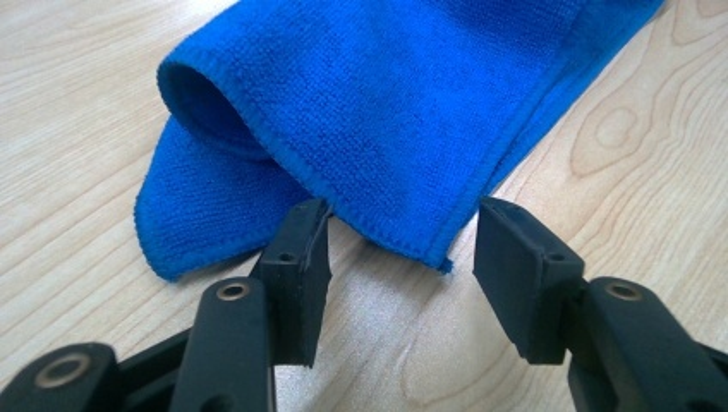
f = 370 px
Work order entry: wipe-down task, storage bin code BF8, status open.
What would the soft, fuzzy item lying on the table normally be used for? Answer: Wiping and cleaning surfaces
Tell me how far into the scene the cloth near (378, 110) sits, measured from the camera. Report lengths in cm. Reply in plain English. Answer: The cloth near (378, 110) is at a depth of 12.9 centimetres.
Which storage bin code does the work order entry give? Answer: BF8
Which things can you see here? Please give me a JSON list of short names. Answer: ["blue cloth", "black gripper fingers", "wood-grain tabletop"]
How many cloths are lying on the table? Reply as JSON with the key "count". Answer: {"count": 1}
